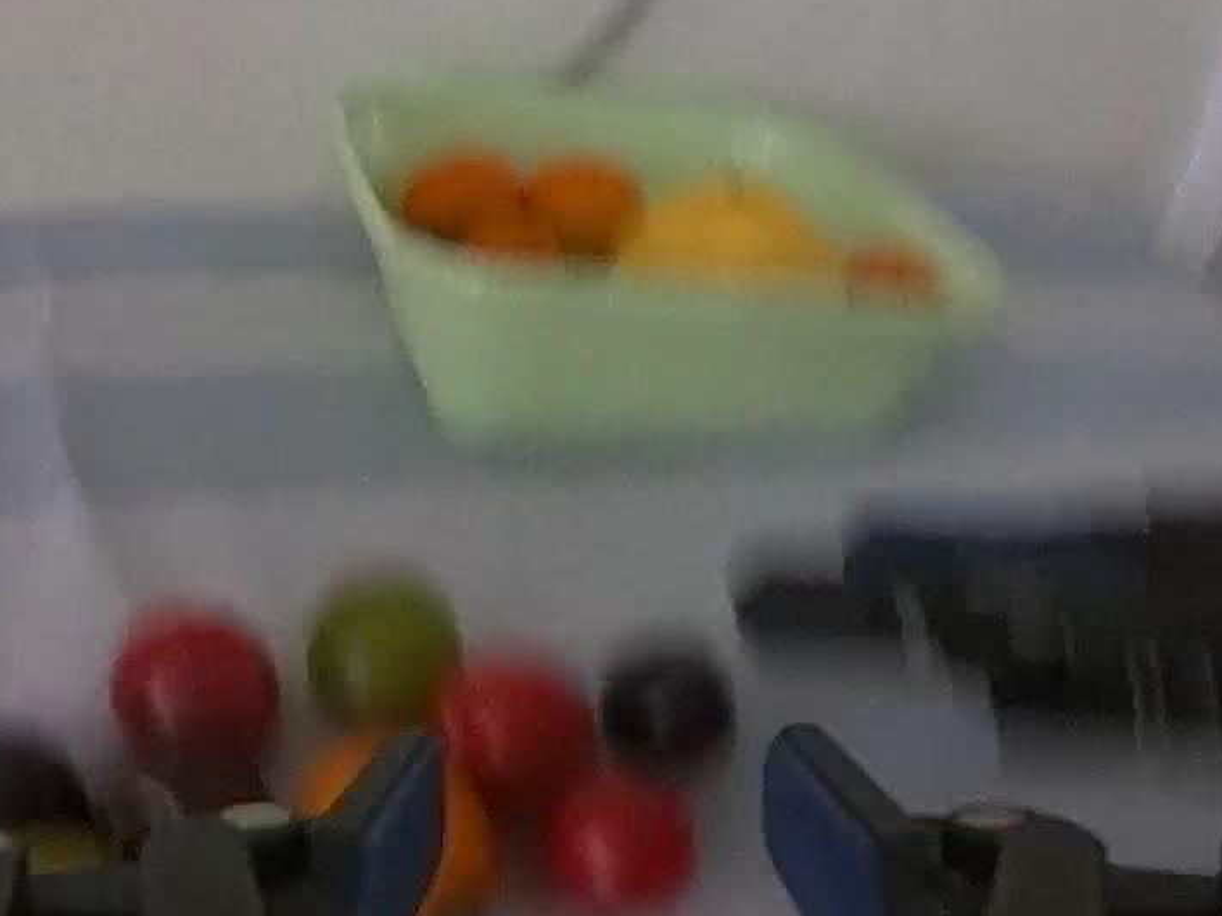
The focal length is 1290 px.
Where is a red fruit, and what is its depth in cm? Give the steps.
Pixel: (616, 842)
Endpoints: (541, 849), (690, 828)
Apparent size = √((690 - 541)² + (849 - 828)²) = 150 px
Physical size ≈ 2.4 cm
Depth = focal length × physical size / apparent size = 1290 × 2.4 / 150 = 20.6 cm
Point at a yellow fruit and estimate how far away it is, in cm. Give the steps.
Pixel: (712, 234)
Endpoints: (633, 229), (813, 229)
Apparent size = 813 - 633 = 180 px
Physical size ≈ 4.8 cm
Depth = focal length × physical size / apparent size = 1290 × 4.8 / 180 = 34.4 cm
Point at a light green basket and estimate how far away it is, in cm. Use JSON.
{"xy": [521, 351], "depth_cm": 30.3}
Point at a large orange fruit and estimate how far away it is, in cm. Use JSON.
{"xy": [453, 187], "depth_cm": 39.4}
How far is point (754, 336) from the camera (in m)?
0.312
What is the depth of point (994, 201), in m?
0.575
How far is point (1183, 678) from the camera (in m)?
0.155
